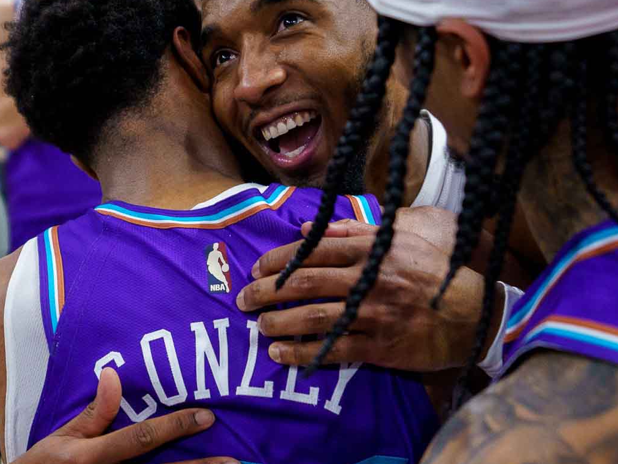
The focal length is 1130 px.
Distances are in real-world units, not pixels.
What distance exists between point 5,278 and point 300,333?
44 centimetres

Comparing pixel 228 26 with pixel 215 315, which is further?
pixel 228 26

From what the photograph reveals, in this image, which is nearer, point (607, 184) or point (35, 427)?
point (607, 184)

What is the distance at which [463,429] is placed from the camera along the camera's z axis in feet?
3.66

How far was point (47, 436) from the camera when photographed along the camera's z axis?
63.3 inches

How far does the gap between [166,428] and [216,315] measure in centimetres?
17

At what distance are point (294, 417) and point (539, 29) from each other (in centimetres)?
67

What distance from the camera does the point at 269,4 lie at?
2.00 metres

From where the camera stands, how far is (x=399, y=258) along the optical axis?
158 centimetres

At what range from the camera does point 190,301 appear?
1.54m

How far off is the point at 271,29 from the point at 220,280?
24.8 inches

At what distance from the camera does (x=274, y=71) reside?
197 centimetres

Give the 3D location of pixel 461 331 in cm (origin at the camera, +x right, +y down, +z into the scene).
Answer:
(21, 14, 159)

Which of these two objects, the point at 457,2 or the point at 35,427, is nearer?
the point at 457,2

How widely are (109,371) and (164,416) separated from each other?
0.10m

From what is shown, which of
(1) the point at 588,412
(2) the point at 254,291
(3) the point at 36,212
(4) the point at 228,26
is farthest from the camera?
(3) the point at 36,212

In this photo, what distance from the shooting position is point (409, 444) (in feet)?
5.24

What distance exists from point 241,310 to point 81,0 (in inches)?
25.1

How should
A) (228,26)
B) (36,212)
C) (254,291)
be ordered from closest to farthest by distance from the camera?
(254,291) < (228,26) < (36,212)

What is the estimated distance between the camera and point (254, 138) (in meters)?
2.03

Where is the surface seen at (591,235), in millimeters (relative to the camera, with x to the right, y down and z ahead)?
(295, 3, 1190)

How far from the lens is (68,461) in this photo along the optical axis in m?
1.55

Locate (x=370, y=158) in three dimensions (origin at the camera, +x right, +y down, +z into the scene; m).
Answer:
(0.12, -0.15, 2.24)
